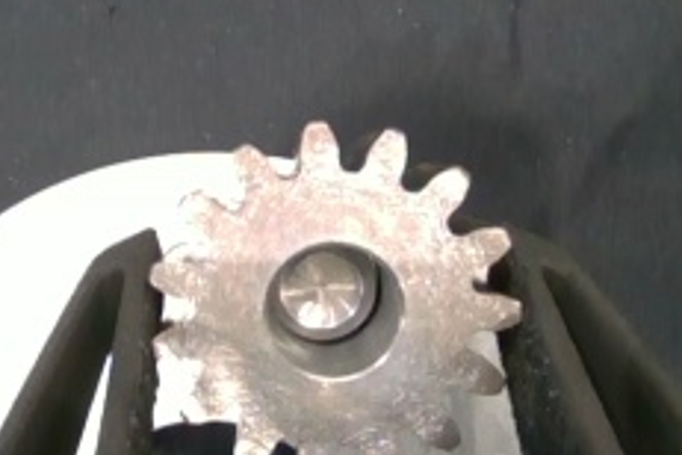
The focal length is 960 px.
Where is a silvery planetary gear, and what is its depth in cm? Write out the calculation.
Location: (329, 302)
Edge pixels: (314, 125), (350, 448)
Size in the image = √((350 - 314)² + (448 - 125)²) = 325 px
True size ≈ 3.7 cm
Depth = focal length × true size / size in the image = 960 × 3.7 / 325 = 10.9 cm
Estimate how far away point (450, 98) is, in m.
0.151
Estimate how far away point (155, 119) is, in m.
0.160
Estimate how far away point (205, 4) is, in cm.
15.6
